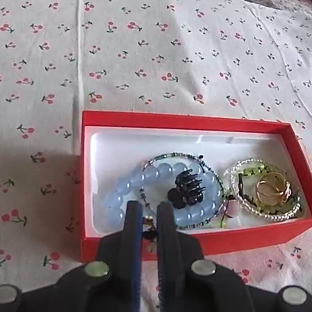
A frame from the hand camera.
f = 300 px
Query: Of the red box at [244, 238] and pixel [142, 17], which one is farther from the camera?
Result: pixel [142, 17]
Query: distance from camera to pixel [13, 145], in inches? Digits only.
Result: 8.9
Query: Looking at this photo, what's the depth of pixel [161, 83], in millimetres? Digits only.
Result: 314
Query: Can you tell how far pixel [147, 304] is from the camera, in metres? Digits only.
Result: 0.184
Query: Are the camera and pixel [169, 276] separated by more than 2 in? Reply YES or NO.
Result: YES.
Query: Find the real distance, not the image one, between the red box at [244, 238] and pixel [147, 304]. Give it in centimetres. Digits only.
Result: 8.0
